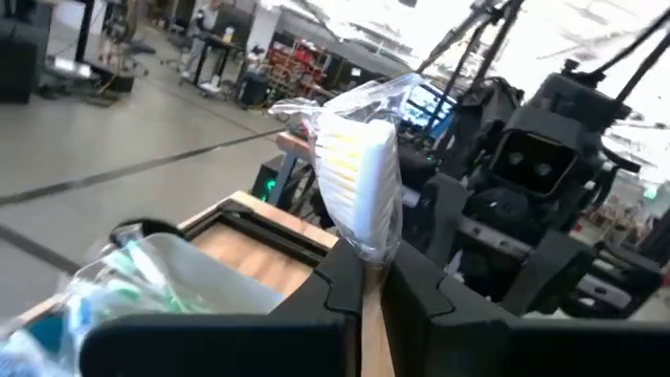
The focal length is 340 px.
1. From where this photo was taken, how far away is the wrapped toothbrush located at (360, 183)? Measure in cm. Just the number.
7.9
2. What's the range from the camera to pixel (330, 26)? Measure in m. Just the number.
4.890
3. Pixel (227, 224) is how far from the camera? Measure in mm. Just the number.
667
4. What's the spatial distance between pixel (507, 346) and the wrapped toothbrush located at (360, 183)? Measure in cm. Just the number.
4.9
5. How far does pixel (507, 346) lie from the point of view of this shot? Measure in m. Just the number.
0.035
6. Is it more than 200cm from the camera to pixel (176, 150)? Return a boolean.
True
